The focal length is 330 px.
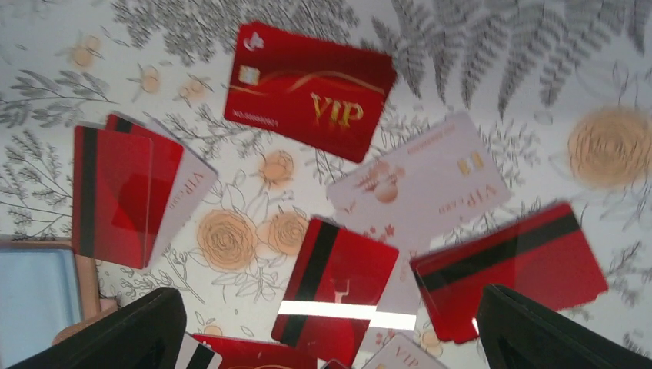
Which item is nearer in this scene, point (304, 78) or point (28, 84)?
point (304, 78)

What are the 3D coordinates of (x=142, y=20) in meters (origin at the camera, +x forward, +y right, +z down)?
(0.190, -0.107, -0.097)

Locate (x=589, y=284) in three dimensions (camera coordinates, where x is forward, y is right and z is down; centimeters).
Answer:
(17.4, 14.0, 5.2)

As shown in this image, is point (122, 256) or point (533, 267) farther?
point (122, 256)

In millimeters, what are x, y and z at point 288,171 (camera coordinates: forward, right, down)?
(190, -22, -9)

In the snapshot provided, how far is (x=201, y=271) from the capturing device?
20.9 centimetres

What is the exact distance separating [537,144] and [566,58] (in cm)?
4.3

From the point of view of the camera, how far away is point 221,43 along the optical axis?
0.608 ft

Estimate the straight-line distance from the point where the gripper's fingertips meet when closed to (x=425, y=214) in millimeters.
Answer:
103

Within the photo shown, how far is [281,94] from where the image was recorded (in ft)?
0.60

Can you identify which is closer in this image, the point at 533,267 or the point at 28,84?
the point at 533,267

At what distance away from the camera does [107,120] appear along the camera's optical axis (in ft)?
0.66

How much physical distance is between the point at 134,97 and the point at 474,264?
22.1 cm

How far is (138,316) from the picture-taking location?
76 mm

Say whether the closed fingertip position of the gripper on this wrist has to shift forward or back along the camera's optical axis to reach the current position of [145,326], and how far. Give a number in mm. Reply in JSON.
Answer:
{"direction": "back", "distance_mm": 17}

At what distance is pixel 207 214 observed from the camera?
0.20 m

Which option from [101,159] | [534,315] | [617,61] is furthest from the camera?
[101,159]

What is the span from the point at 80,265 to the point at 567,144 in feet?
0.99

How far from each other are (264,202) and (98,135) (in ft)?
0.37

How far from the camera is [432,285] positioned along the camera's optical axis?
18.6 cm

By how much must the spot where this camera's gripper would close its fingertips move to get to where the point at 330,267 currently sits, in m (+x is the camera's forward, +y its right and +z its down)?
(0.099, 0.000, 0.013)

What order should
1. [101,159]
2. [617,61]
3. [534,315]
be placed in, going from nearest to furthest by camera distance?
[534,315] < [617,61] < [101,159]

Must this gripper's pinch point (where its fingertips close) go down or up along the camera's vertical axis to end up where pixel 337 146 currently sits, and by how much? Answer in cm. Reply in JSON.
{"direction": "up", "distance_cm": 5.7}

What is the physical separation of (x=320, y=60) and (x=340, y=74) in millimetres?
13

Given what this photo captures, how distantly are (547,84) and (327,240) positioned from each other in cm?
14.0

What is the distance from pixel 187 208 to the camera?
0.20m

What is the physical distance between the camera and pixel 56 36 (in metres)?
0.20
